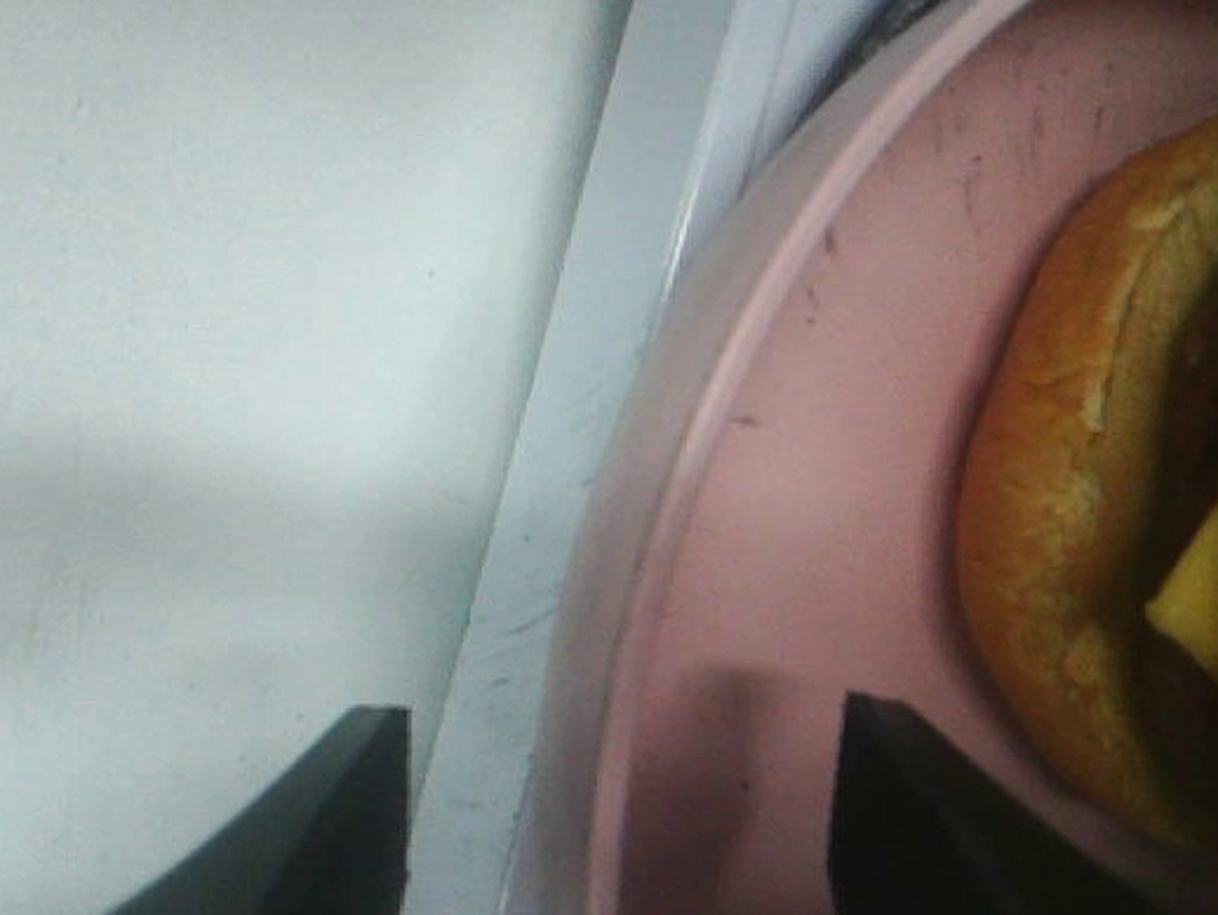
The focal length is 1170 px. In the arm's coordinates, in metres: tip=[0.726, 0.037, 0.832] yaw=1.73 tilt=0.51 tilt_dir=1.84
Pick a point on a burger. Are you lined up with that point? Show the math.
Burger: pixel (1150, 481)
Where the gripper would land: (365, 540)
Gap right in the image ≈ 0.083 m
Gap up in the image ≈ 0.020 m
Image right, in the arm's axes = (cos(yaw), sin(yaw)) = (cos(1.73), sin(1.73)) = (-0.159, 0.987)
Image up, in the arm's axes = (-sin(yaw), cos(yaw)) = (-0.987, -0.159)
Move = gap right * image right + gap up * image up = 0.083 * (-0.159, 0.987) + 0.020 * (-0.987, -0.159) = (-0.033, 0.079) m
Target = tip + move = (0.726, 0.037) + (-0.033, 0.079) = (0.693, 0.116) m
Distance to move = sqrt((-0.033)^2 + 0.079^2) = 0.086 m
Lined up (within 0.02 m)? 0.086 >= 0.02, so no
